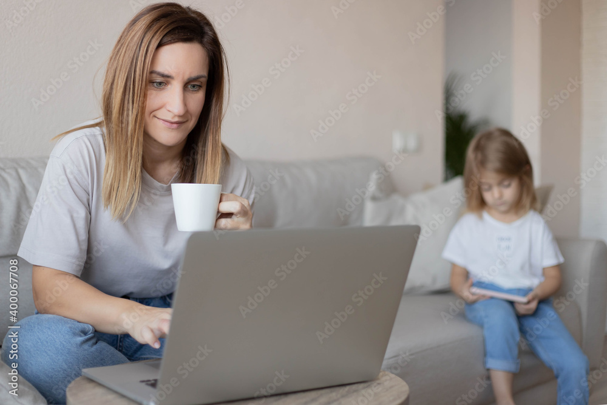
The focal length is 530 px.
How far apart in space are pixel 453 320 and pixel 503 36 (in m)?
2.86

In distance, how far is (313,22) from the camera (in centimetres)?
215

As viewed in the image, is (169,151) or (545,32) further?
(545,32)

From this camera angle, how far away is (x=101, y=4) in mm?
1580

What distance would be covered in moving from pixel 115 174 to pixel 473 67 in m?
3.63

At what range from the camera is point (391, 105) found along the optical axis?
8.20ft

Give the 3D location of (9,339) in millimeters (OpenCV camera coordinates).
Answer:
(-554, 257, 1000)

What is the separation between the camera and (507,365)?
1.52m

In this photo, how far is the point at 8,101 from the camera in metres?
1.43

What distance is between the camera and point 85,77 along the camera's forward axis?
1569 millimetres

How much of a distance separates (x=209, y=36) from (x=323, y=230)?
0.65 m

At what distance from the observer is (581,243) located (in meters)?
1.89

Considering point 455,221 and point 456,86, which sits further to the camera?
point 456,86

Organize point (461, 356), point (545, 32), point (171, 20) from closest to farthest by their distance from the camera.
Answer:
1. point (171, 20)
2. point (461, 356)
3. point (545, 32)

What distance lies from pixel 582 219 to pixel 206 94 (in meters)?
3.36

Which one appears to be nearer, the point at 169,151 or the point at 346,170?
the point at 169,151

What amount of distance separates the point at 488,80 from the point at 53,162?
3.55m

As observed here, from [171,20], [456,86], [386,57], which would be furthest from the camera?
[456,86]

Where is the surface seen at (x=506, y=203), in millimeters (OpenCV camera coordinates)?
(706, 4, 1846)

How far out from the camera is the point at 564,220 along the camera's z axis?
11.9 feet

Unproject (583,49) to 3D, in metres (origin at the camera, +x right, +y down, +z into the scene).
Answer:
(1.93, -1.05, 3.66)

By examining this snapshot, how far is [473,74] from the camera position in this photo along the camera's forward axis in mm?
4117

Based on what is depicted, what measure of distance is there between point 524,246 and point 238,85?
114 cm
